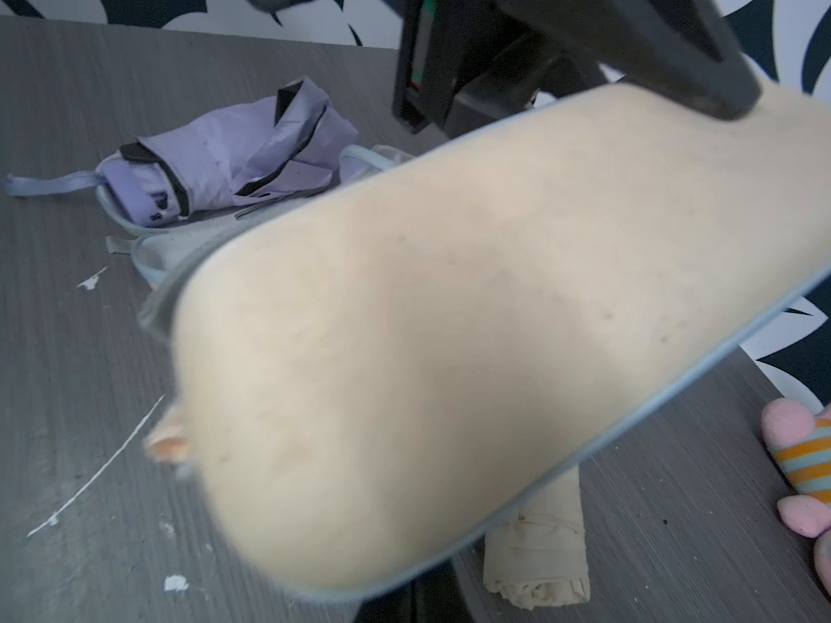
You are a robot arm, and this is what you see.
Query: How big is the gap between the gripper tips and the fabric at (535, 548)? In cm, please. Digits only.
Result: 13.8
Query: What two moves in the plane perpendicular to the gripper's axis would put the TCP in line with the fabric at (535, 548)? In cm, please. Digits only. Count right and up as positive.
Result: 6.1, -10.9
